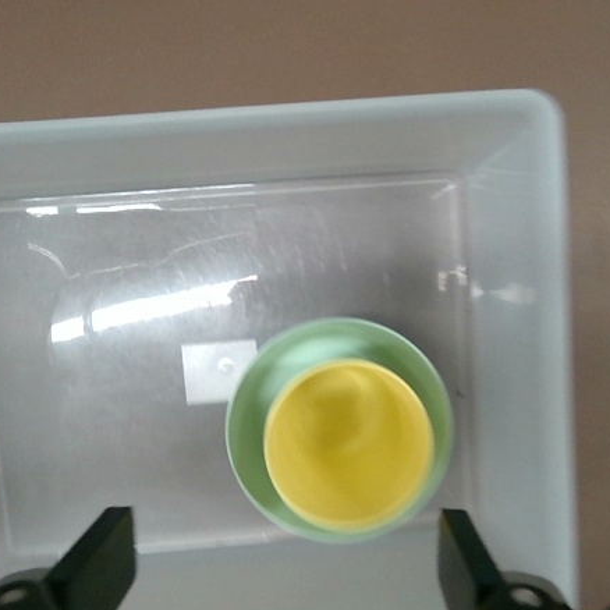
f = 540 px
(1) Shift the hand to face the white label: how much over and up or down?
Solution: left: 0.05 metres, then up: 0.03 metres
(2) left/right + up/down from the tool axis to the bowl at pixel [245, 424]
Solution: left: 0.03 metres, then up: 0.01 metres
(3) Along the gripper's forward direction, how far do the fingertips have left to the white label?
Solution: 0.17 metres
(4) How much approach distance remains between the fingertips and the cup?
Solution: 0.15 metres
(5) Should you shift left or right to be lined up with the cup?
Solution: right
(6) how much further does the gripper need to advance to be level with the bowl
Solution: 0.12 metres
